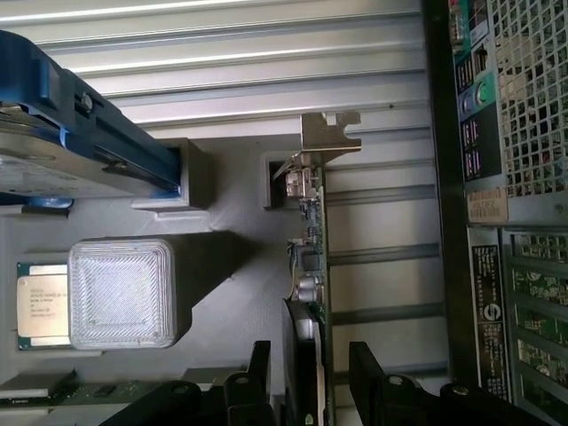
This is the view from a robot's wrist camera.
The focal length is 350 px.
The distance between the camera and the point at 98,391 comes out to 21.0 cm.
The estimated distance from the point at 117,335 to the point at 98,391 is 16.2 cm.
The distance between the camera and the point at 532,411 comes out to 19.9 cm.
